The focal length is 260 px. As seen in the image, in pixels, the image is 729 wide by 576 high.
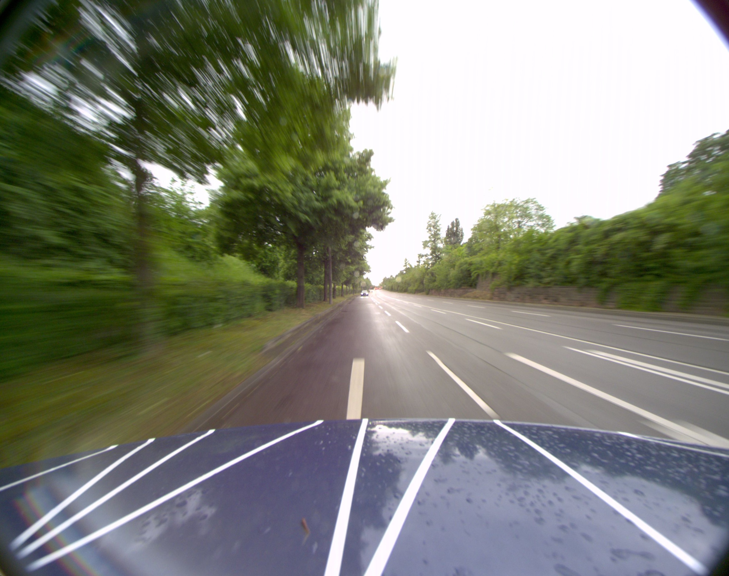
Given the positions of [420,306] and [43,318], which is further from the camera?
[420,306]

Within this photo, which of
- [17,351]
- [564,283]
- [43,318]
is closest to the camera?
[17,351]

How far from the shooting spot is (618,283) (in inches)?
504

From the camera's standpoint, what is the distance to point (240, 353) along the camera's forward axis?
558cm

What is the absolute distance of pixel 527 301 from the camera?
774 inches

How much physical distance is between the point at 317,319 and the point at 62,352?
9390mm

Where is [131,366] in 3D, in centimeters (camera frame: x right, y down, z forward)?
(-346, 111, 378)

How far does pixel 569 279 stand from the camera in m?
15.9

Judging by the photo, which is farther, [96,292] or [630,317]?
[630,317]

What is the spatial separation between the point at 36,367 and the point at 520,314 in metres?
17.3

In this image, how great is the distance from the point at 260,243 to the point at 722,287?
2051 centimetres

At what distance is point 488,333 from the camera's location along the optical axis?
913 centimetres

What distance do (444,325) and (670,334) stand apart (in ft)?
22.8

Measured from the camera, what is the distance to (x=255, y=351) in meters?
5.81

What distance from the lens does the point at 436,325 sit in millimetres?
11407

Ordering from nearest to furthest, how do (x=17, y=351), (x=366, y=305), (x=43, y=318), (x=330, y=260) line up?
(x=17, y=351), (x=43, y=318), (x=330, y=260), (x=366, y=305)

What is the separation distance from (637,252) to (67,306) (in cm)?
1907

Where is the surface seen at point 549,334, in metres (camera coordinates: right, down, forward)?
(6.24, 1.48, 8.69)

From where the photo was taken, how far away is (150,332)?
13.3ft

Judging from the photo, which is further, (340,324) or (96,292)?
(340,324)

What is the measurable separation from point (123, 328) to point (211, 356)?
147 centimetres

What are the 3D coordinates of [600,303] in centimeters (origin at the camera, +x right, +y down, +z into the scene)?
(1253, 66, 1371)

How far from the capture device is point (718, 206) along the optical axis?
9.90 meters
